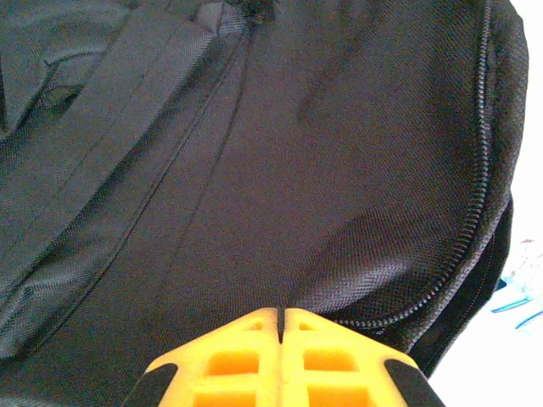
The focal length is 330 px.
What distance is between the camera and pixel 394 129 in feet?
0.47

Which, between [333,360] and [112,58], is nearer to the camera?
[333,360]

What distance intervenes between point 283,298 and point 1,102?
8.33 inches

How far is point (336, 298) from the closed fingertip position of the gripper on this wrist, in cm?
2.3

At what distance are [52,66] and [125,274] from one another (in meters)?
0.14

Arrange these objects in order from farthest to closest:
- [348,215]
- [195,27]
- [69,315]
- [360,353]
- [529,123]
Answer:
[529,123], [195,27], [69,315], [348,215], [360,353]

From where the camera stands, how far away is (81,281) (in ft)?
0.56

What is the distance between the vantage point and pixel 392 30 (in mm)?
158

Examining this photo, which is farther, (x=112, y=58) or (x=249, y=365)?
(x=112, y=58)

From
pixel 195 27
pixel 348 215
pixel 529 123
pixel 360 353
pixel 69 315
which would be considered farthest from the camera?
pixel 529 123

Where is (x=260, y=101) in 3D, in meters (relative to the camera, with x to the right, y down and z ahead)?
(-0.008, -0.060, 0.192)

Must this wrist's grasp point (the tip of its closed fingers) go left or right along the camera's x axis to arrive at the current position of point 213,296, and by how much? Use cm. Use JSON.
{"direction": "left", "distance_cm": 2.9}

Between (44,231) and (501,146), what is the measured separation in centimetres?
20.9

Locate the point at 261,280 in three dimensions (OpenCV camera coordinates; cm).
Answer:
(-0.5, 3.3, 14.3)

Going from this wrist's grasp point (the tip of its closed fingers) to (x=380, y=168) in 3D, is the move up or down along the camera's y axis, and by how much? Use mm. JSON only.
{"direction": "up", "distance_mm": 50}

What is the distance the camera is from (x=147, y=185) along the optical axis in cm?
18.8

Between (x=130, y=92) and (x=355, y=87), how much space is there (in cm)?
12.6

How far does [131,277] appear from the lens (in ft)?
0.55

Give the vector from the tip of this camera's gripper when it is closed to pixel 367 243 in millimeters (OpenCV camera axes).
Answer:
(32, -20, 26)

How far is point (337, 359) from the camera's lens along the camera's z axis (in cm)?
7.2

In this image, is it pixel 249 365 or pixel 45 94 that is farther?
pixel 45 94

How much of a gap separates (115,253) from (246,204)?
7.5 cm

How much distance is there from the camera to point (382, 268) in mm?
108

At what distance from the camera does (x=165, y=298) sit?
0.15 meters

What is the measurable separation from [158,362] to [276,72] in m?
0.17

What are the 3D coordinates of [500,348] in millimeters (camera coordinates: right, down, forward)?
(178, 114, 257)

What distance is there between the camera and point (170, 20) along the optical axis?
0.625ft
